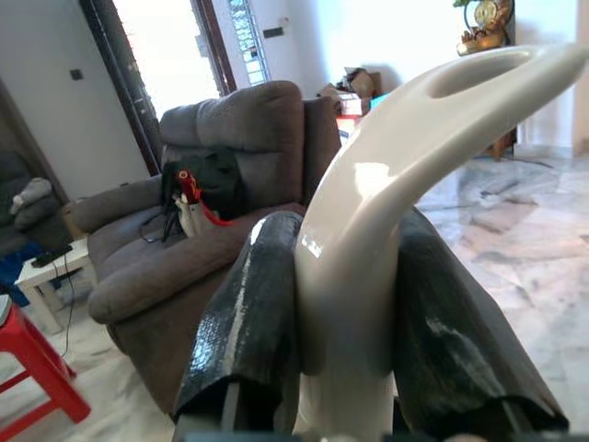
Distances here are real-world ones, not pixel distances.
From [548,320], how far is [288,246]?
127.7 cm

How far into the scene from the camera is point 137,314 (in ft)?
2.873

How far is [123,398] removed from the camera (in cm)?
123.3

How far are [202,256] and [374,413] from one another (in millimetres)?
910

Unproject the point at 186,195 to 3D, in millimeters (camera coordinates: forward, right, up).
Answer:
(1097, -335, 57)

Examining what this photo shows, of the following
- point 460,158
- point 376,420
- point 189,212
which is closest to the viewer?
point 460,158

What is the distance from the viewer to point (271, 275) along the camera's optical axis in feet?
0.216

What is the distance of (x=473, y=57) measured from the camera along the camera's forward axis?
0.229ft

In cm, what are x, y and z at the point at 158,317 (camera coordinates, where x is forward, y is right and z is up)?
(90.1, -34.3, -24.9)

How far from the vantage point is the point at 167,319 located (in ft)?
2.996

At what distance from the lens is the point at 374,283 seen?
62 millimetres

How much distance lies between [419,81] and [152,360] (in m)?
1.008

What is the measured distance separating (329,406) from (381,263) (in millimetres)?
36

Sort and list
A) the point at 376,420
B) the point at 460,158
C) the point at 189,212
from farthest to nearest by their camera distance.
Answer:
the point at 189,212, the point at 376,420, the point at 460,158

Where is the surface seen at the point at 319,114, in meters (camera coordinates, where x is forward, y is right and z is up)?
(1.099, 0.059, 0.296)

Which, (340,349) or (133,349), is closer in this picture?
(340,349)

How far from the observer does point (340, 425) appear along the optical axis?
0.079 meters

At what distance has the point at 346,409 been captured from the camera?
7.6 cm

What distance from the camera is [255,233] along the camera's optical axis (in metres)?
0.080

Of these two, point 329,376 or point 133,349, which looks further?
point 133,349

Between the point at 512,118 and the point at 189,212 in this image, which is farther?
the point at 189,212

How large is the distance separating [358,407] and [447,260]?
0.036 metres
